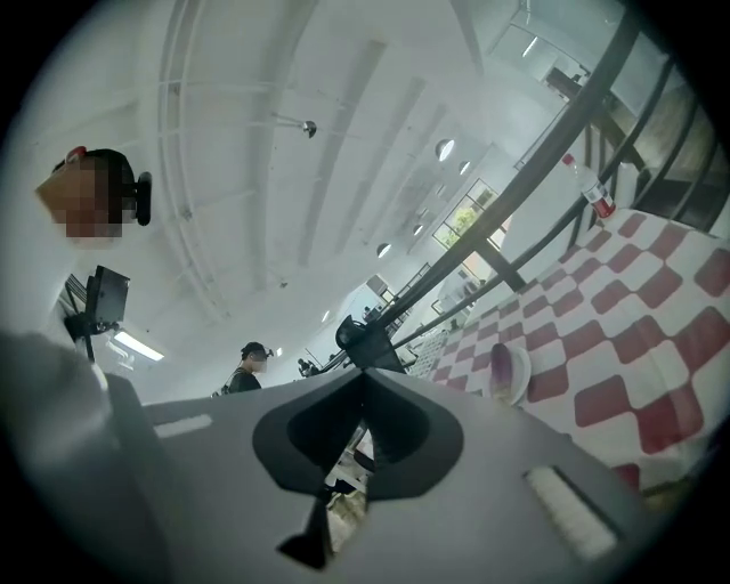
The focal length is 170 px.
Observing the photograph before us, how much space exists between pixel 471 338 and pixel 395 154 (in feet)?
15.34

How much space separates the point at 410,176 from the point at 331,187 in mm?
2536

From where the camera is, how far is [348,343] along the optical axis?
122.6 cm

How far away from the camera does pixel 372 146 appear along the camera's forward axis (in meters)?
3.16

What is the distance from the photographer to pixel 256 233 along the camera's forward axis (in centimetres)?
297.5

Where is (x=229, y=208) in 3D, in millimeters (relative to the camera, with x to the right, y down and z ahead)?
(-2242, -1344, 2267)

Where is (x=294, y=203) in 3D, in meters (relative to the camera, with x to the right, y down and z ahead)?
(-1.417, -1.725, 3.124)

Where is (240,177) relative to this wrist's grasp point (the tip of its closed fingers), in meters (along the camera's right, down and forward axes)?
(-1.943, -1.798, 1.949)

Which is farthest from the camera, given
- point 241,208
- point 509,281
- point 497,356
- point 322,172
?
point 322,172

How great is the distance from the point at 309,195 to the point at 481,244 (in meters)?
3.54

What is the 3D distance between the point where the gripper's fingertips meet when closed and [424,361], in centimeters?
80.4

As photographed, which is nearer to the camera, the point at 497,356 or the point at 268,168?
the point at 497,356

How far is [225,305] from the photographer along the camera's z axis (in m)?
3.46

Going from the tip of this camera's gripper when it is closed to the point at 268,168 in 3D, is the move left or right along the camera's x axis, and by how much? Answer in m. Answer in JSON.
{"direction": "left", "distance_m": 1.570}

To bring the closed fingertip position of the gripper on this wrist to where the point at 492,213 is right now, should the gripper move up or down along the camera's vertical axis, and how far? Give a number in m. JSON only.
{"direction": "up", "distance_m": 0.338}

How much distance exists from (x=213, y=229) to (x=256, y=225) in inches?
30.69

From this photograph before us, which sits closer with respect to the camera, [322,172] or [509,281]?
[509,281]

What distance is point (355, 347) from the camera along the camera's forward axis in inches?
48.52

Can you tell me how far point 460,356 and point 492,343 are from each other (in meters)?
0.14

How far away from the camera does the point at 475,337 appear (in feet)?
1.92

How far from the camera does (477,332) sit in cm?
59.7

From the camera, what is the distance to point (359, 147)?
302.4 cm

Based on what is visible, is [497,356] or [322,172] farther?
[322,172]

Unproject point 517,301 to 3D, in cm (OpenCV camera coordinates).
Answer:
(53.7, 4.4, 49.3)

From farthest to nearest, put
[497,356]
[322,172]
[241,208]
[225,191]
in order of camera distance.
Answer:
1. [322,172]
2. [241,208]
3. [225,191]
4. [497,356]

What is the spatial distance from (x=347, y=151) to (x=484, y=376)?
13.196ft

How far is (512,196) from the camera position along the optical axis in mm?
460
